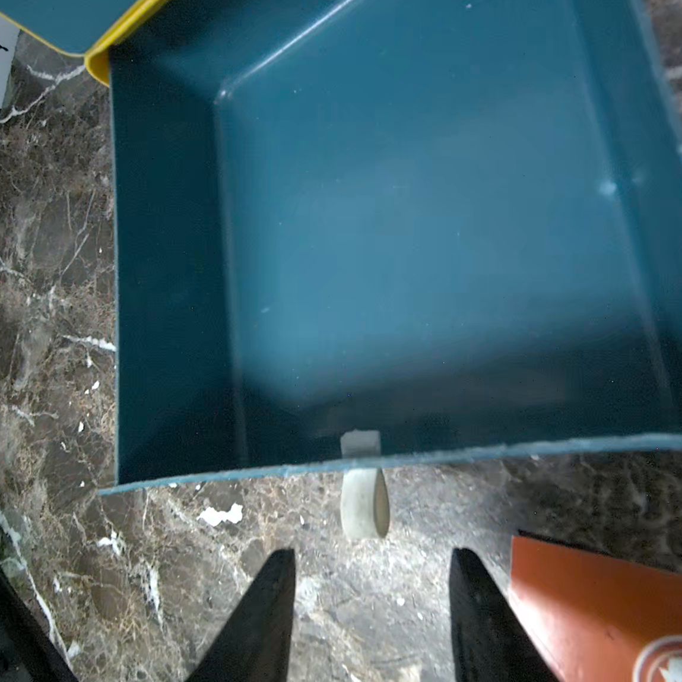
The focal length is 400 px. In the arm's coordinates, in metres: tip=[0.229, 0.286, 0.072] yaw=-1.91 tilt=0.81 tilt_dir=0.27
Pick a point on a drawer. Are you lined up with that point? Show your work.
Drawer: pixel (170, 277)
Spot straight below the gripper: (453, 511)
Error right in the picture ≈ -0.114 m
Error up in the picture ≈ 0.088 m
Picture right, in the arm's axes = (cos(yaw), sin(yaw)) = (cos(-1.91), sin(-1.91)) = (-0.333, -0.943)
Picture up, in the arm's axes = (-sin(yaw), cos(yaw)) = (0.943, -0.333)
Move = error right * picture right + error up * picture up = -0.114 * (-0.333, -0.943) + 0.088 * (0.943, -0.333) = (0.121, 0.078) m
Target = tip + move = (0.229, 0.286) + (0.121, 0.078) = (0.350, 0.364) m
Distance to move = sqrt(0.121^2 + 0.078^2) = 0.144 m
Lined up (within 0.02 m)? 0.144 >= 0.02, so no
